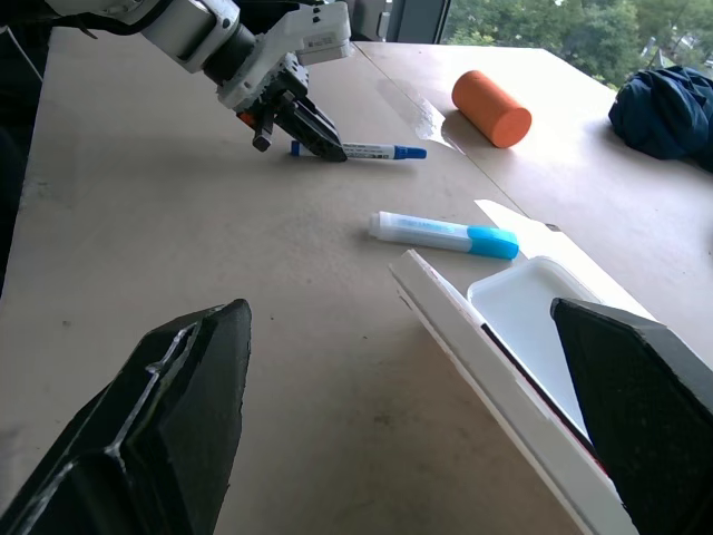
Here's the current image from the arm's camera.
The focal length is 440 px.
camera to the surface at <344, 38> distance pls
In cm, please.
32.9cm
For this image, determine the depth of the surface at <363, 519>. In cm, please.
19.3cm
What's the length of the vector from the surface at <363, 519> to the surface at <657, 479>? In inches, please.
6.1in
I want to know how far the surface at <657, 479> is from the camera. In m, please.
0.067m
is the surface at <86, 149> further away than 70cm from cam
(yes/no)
no
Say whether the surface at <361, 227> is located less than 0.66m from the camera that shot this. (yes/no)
yes
